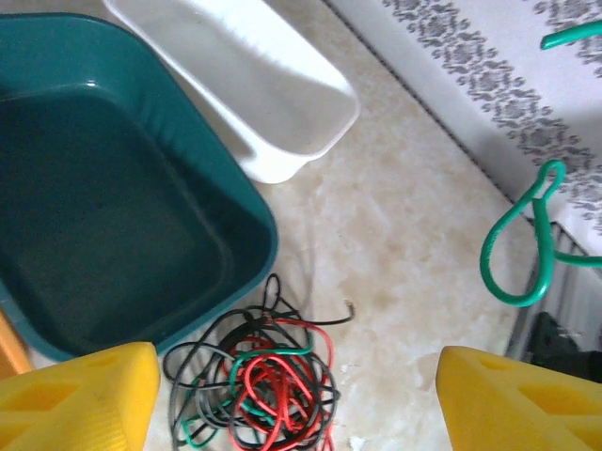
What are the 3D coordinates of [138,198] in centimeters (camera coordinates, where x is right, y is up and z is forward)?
(-12.5, 2.4, 29.6)

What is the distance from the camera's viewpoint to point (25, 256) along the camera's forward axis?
0.24 m

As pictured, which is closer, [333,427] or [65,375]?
[65,375]

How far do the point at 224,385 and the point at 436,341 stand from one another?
240 millimetres

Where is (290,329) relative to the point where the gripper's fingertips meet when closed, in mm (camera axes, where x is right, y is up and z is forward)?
(-5, -50, 216)

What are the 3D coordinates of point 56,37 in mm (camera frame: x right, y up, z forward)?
(-176, 141, 270)

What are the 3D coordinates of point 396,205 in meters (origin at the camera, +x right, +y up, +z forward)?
(0.123, 0.028, 0.447)

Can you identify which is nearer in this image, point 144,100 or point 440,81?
point 144,100

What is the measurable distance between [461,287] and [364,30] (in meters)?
0.48

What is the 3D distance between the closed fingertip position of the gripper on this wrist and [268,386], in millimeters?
158

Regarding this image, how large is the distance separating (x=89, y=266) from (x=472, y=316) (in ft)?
1.28

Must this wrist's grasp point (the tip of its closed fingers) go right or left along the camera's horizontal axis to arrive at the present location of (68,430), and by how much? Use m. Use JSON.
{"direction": "left", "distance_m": 0.038}

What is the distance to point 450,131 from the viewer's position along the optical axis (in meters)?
0.65

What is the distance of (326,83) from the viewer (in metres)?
0.41

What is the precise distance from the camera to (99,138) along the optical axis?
0.996ft

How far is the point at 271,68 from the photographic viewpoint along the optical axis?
1.409 feet

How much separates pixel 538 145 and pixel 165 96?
1.848ft

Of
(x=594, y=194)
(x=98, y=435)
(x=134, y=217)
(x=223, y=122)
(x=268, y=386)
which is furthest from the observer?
(x=594, y=194)

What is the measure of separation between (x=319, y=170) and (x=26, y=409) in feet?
1.20

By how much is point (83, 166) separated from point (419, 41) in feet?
1.81

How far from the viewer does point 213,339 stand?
0.28 m

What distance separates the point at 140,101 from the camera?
1.040ft

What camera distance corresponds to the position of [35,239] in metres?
0.25

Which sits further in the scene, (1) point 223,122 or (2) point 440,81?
(2) point 440,81

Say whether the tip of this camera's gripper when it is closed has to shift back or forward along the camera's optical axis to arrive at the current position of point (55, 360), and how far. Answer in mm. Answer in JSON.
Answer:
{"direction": "forward", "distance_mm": 80}

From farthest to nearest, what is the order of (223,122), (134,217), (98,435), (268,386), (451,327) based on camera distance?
(451,327)
(223,122)
(134,217)
(268,386)
(98,435)

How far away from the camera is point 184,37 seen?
40.1cm
